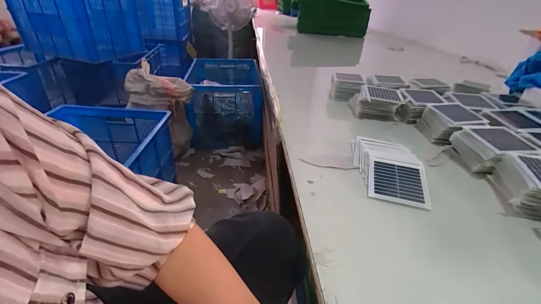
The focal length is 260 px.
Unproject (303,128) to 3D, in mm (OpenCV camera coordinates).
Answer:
(288, -205, 2229)

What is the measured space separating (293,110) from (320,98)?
288mm

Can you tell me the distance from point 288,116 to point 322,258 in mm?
2035

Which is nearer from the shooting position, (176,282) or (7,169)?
(7,169)

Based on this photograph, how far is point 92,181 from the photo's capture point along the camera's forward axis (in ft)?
0.726

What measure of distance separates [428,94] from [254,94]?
123.7 cm

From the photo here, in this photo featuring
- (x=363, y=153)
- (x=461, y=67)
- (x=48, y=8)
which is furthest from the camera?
(x=48, y=8)

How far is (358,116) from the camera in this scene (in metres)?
0.708

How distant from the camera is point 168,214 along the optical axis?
0.273 meters

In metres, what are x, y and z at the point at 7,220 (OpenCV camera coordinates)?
(-0.174, 0.045, 0.171)

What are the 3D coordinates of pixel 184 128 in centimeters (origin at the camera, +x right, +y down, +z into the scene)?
(-53.6, -14.6, 161.9)

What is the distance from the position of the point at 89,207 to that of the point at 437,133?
0.652 m

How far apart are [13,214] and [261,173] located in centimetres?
156.9

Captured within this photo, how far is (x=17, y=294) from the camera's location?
0.181m

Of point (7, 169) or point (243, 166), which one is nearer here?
point (7, 169)

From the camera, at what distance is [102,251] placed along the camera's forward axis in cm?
22.4

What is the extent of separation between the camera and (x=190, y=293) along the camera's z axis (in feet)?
0.822

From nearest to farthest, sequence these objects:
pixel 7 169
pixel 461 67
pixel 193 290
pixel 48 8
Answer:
pixel 7 169 < pixel 193 290 < pixel 461 67 < pixel 48 8

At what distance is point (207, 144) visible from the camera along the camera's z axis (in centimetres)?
200.4

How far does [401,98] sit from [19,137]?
0.719m

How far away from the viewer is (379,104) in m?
0.675

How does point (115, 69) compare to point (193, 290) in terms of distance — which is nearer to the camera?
point (193, 290)

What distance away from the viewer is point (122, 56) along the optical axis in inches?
88.87
